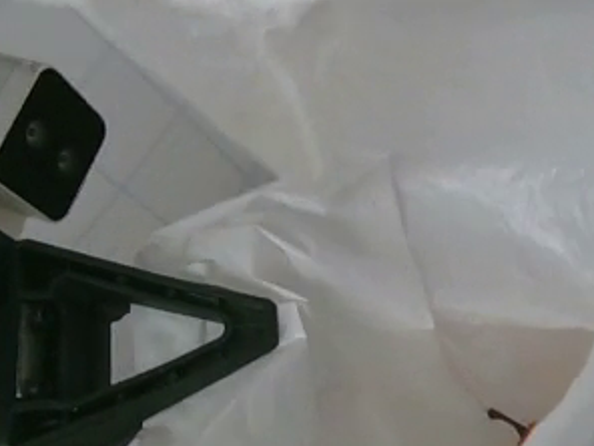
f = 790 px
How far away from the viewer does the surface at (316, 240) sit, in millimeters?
Approx. 250 millimeters

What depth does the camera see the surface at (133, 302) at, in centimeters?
Approx. 24.5 centimeters

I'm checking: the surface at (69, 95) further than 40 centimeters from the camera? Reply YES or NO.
NO

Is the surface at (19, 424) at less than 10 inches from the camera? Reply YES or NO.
YES

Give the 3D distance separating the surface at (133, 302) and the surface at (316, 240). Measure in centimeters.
Approx. 5.8 centimeters

